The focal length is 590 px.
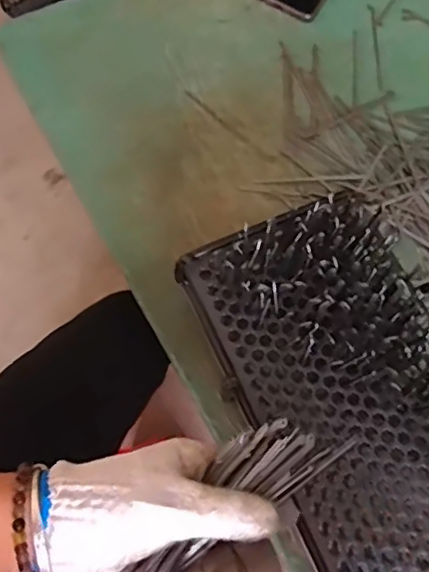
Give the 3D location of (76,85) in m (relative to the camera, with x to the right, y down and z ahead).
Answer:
(-0.135, -0.197, 0.580)

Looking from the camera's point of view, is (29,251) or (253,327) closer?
(253,327)

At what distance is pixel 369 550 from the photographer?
0.358 m

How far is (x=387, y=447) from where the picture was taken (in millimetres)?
373

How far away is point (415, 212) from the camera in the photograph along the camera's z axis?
51.8cm

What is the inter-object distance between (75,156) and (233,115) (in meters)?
0.155

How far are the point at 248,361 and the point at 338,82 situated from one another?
32.8cm

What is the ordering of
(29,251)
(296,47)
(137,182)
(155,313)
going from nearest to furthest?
1. (155,313)
2. (137,182)
3. (296,47)
4. (29,251)

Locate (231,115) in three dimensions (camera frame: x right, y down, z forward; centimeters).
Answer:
(1.6, -16.3, 55.6)

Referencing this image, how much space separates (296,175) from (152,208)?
0.135m

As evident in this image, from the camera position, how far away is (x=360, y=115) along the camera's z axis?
0.560 metres

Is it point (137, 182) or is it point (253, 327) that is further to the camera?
point (137, 182)

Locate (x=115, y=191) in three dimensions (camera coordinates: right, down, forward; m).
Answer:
(-0.089, -0.086, 0.536)

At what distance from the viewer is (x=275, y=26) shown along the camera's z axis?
0.594 meters

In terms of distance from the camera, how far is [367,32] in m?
0.597

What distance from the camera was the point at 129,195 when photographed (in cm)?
53.0

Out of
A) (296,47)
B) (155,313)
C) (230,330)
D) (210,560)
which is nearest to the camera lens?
(210,560)

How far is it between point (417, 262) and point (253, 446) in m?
0.247

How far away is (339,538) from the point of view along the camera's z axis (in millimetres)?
362

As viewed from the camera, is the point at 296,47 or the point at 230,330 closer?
the point at 230,330

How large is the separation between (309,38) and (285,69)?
0.165 ft

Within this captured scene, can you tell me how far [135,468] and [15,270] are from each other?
90.4 centimetres

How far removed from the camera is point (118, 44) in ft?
1.897
